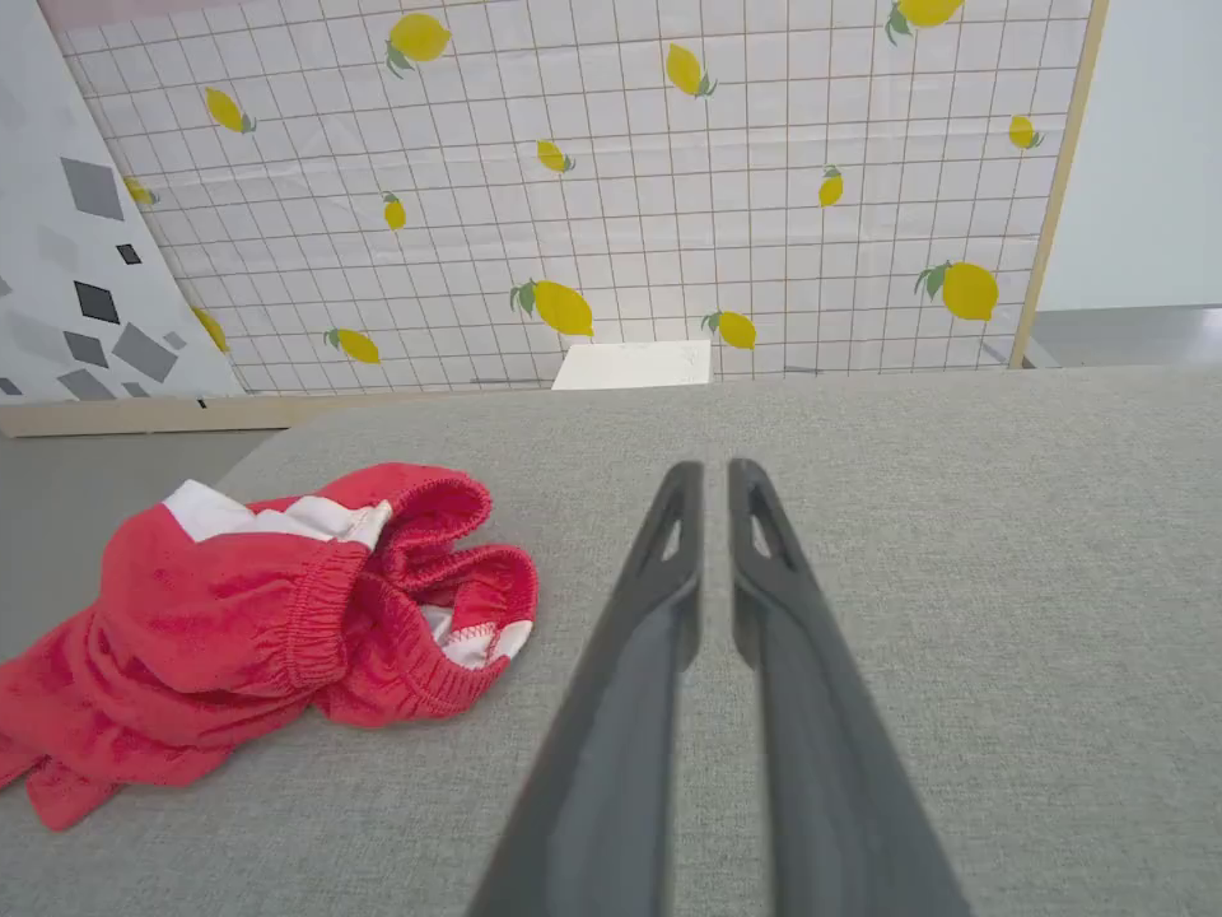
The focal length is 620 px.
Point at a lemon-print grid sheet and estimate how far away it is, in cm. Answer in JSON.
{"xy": [583, 182], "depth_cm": 81.8}
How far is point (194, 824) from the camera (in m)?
0.21
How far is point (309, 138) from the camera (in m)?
0.80
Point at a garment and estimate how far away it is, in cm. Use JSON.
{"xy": [283, 603], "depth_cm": 21.5}
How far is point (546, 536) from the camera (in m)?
0.31
